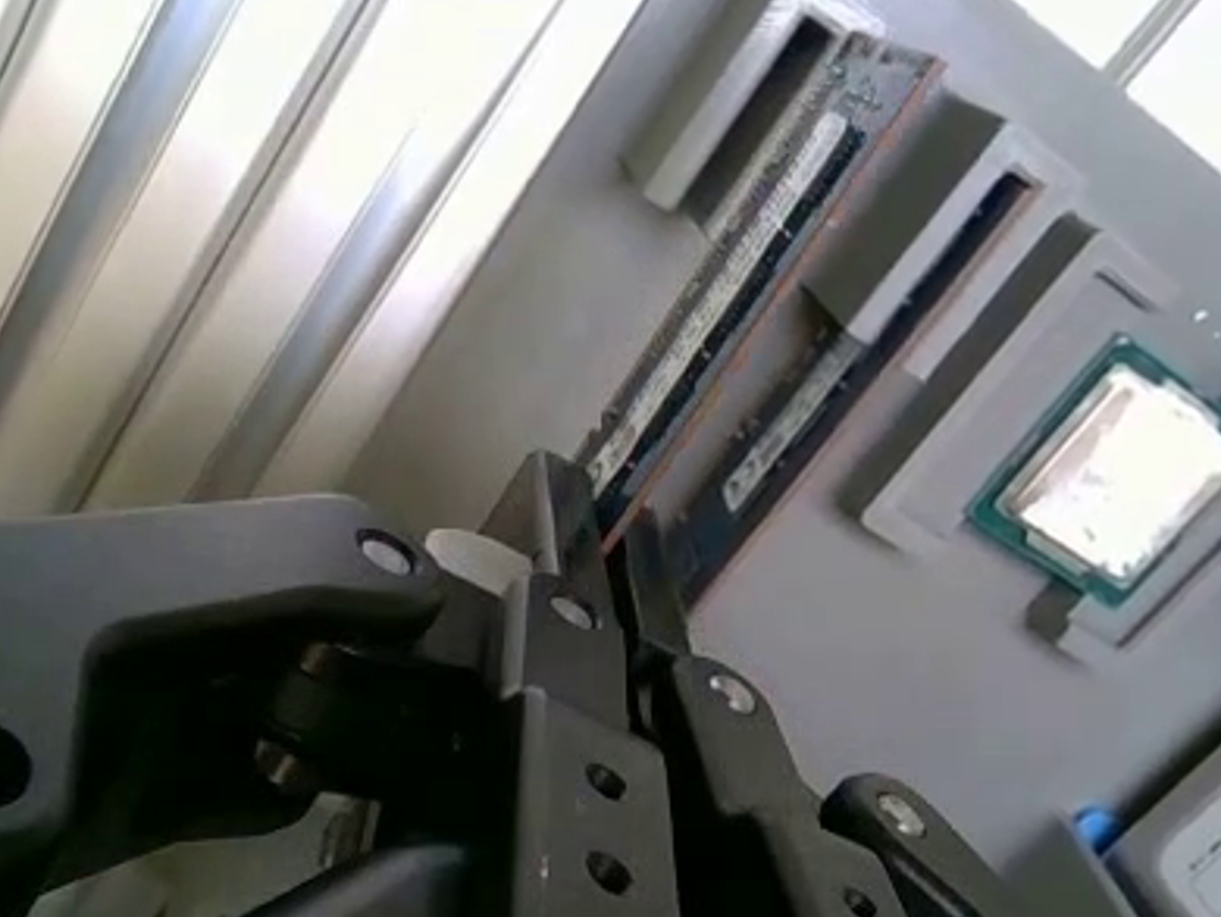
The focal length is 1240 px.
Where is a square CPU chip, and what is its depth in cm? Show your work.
Position in the image: (1134, 452)
Edge pixels: (1037, 561), (1195, 391)
Span in the image = sqrt((1195 - 1037)^2 + (561 - 391)^2) = 232 px
True span ≈ 3.6 cm
Depth = focal length * true span / span in the image = 1240 * 3.6 / 232 = 19.2 cm
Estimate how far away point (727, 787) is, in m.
0.109
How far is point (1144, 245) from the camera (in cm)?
19.4
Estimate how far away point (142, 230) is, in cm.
19.3
